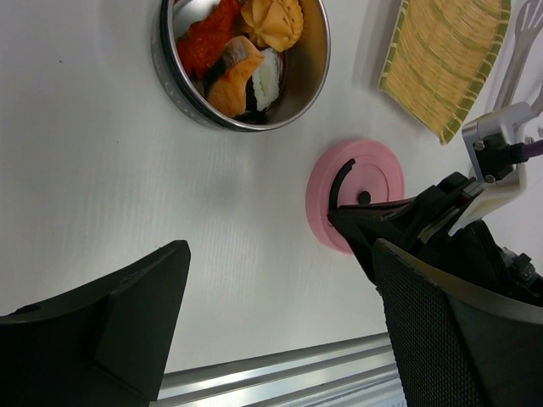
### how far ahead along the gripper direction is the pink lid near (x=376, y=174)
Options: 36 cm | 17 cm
17 cm

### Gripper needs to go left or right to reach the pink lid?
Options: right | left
right

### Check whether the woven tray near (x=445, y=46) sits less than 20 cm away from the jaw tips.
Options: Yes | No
No

